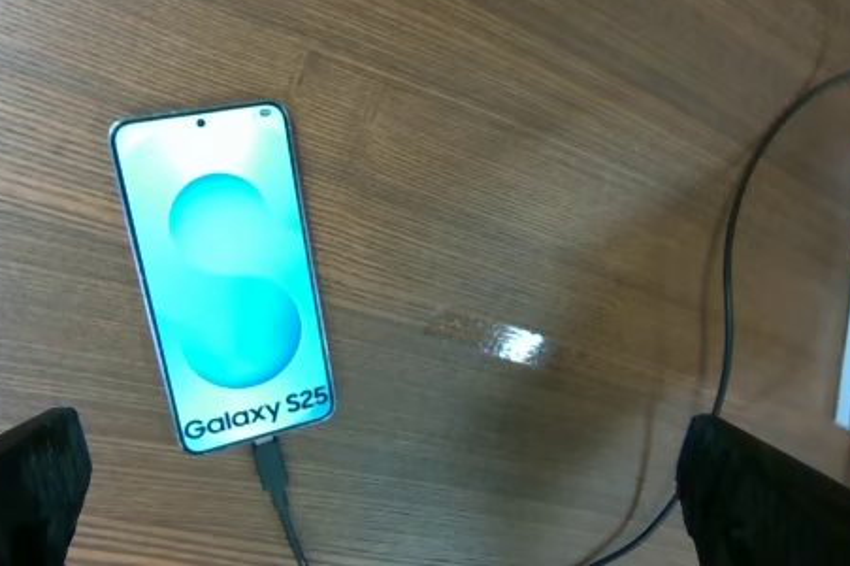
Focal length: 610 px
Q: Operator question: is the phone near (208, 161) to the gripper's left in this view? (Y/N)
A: Y
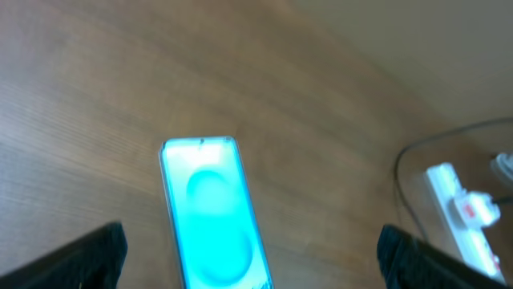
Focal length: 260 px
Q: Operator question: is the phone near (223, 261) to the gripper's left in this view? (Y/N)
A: Y
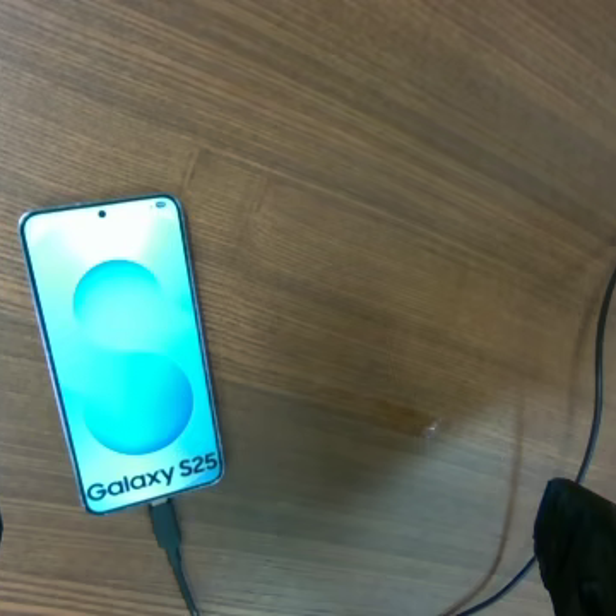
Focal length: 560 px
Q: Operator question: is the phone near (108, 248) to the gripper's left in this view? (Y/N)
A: Y
